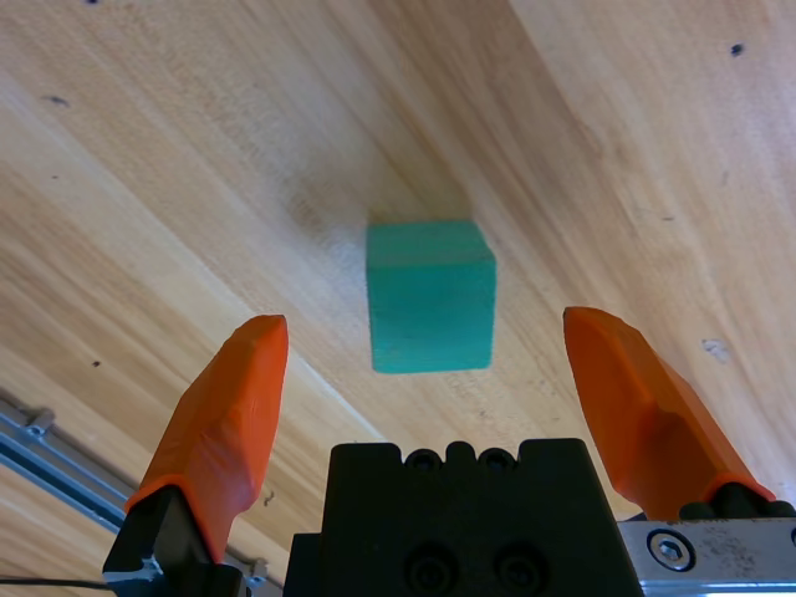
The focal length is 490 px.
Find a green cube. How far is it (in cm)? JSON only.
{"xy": [432, 297], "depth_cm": 15.2}
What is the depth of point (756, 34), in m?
0.16
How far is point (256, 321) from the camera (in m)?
0.14
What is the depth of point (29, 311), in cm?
19.3
